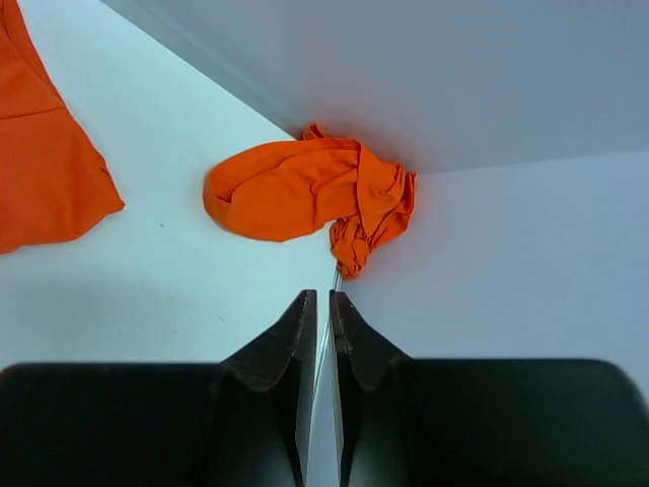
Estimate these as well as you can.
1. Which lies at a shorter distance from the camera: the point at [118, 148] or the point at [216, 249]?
point at [118, 148]
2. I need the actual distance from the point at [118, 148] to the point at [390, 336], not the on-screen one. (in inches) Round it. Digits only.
17
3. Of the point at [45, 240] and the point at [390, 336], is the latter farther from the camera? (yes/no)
yes
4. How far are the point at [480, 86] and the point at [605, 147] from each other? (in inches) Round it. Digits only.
7
